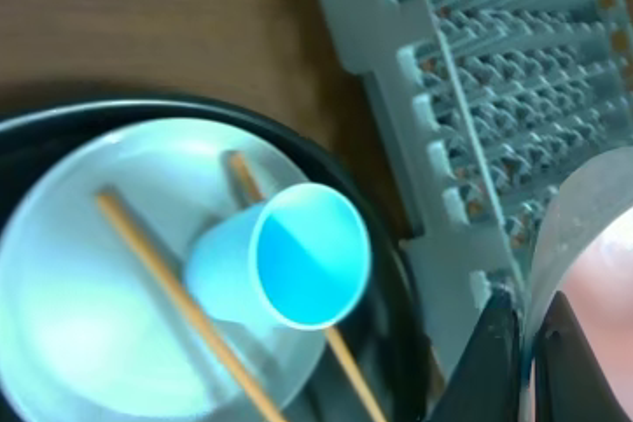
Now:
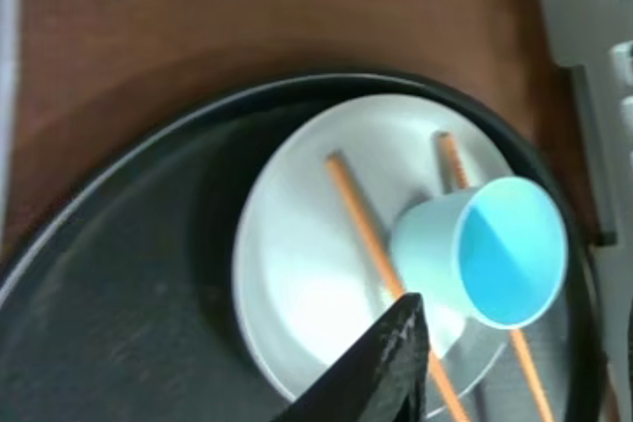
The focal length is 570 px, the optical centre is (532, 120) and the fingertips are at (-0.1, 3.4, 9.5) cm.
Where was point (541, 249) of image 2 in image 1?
[343, 247]
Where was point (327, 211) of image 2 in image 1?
[104, 249]
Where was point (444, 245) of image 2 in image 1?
[241, 260]
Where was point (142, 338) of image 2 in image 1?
out of view
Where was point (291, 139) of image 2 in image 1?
[45, 179]
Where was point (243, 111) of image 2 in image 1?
out of view
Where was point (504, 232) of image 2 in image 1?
[304, 237]
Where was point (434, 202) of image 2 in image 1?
[229, 221]
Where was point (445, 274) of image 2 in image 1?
[245, 288]
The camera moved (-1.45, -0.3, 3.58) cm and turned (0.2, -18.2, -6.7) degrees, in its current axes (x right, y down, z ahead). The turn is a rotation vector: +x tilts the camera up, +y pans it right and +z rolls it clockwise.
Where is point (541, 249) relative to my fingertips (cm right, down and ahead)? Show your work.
In image 1: (343, 247)
Lens distortion: small
Without the rotation = (343, 247) rotated by (-0.2, 18.2, 6.7) degrees = (517, 231)
Shift in x = 517 - 541 = -24 px
Pixels from centre = 517 - 532 = -15 px
Depth = (focal length × move right - pixels from centre × move ahead) / shift = (570 × (-1.45) - (-15) × 3.58) / (-24) = (-826.5 - (-53.7)) / (-24) = -772.8 / (-24) = 32.2 cm
Right of the camera = (x - centre x) × depth / focal length = (541 - 532) × 32.2 / 570 = 0.5 cm
Down from the camera = (y - centre y) × depth / focal length = (249 - 120) × 32.2 / 570 = 7.3 cm
From the fingertips = (right, down, depth) - fingertips = (0.5, 7.3, 32.2) - (-0.1, 3.4, 9.5) = (0.6, 3.9, 22.7) cm
Is that point where the fingertips would close? no
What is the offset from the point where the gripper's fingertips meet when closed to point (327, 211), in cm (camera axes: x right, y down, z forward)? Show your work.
In image 1: (104, 249)
Lens distortion: small, but the shift is too small to rely on once the turn is undone
Estimated depth ≈ 32.3 cm
Right of the camera = (x - centre x) × depth / focal length = (327 - 532) × 32.3 / 570 = -11.6 cm
Down from the camera = (y - centre y) × depth / focal length = (211 - 120) × 32.3 / 570 = 5.2 cm
From the fingertips = (right, down, depth) - fingertips = (-11.6, 5.2, 32.3) - (-0.1, 3.4, 9.5) = (-11.5, 1.8, 22.8) cm
Is that point where the fingertips would close? no
